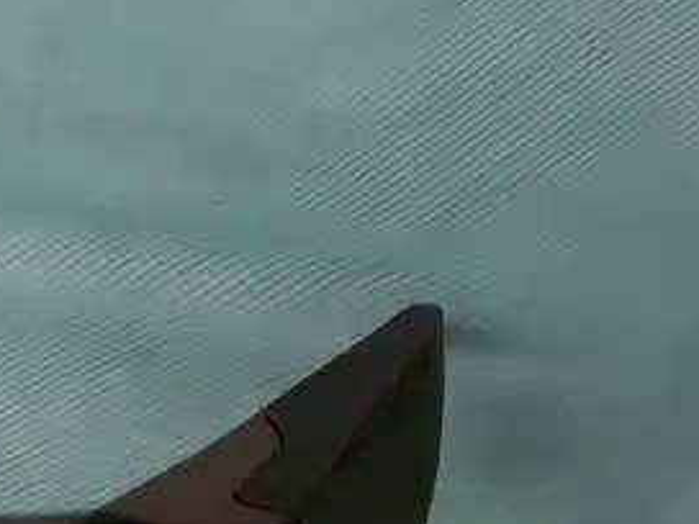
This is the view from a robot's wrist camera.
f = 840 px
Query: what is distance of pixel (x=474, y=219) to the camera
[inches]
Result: about 5.0in
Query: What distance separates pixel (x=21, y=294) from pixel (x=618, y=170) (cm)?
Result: about 9.6cm
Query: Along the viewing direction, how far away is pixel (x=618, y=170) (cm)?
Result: about 12.2cm
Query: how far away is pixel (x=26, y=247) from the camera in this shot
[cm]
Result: about 14.4cm
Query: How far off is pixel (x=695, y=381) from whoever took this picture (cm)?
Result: about 11.9cm
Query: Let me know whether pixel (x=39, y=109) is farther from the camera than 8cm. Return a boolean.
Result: true
